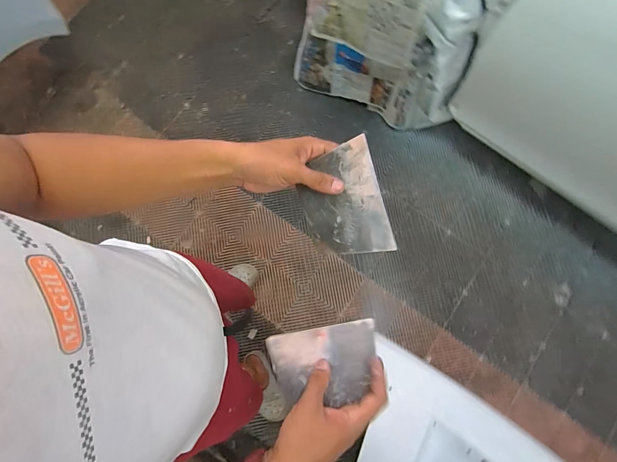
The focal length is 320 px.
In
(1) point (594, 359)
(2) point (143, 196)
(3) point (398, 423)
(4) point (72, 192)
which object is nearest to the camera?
(4) point (72, 192)

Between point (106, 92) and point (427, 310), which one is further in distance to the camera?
point (106, 92)

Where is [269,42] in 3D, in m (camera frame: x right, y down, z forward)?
(-0.202, -0.964, 1.640)

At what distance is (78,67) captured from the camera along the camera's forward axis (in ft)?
5.310

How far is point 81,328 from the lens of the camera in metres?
0.229

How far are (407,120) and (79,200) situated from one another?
1.412m

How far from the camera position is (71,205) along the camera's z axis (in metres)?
0.360

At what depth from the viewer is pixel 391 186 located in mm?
1543

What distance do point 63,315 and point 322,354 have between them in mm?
299

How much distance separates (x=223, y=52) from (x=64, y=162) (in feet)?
5.143

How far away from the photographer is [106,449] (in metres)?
0.240

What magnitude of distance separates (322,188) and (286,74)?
141.9 centimetres

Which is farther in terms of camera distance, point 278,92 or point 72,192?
point 278,92

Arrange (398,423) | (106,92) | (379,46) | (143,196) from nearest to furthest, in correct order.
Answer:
(143,196), (398,423), (379,46), (106,92)

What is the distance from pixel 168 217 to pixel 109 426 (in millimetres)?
1332

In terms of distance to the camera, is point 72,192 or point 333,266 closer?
point 72,192

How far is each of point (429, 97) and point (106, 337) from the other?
1.367 m

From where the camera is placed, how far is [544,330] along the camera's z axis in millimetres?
1462

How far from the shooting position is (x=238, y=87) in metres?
1.627

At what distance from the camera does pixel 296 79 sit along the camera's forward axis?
1.590 metres

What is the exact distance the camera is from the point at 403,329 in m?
1.403

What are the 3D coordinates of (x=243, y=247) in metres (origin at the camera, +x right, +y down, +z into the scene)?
(-0.300, 0.078, 1.475)

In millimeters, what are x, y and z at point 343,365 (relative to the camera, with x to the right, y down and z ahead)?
(46, 175, 418)
